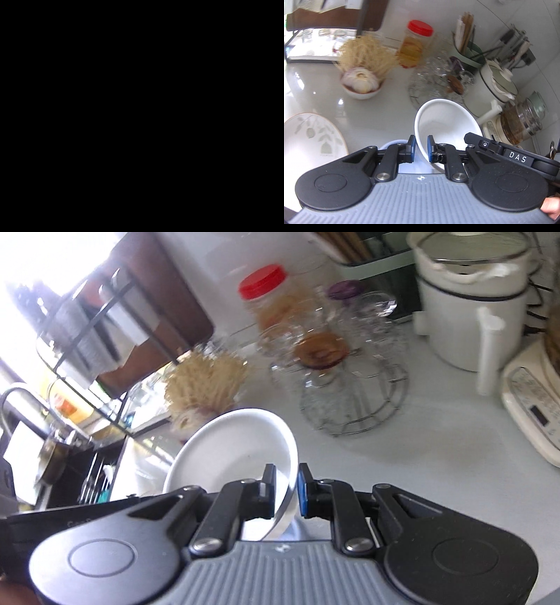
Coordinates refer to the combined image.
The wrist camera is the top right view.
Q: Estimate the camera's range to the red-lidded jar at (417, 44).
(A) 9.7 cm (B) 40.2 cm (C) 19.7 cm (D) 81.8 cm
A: (B) 40.2 cm
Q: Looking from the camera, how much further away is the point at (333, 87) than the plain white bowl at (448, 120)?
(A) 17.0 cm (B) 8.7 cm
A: (B) 8.7 cm
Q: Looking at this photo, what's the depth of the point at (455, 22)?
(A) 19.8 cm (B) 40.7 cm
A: (B) 40.7 cm
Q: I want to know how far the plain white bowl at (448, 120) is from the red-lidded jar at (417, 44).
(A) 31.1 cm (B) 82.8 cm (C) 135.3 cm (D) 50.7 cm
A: (A) 31.1 cm
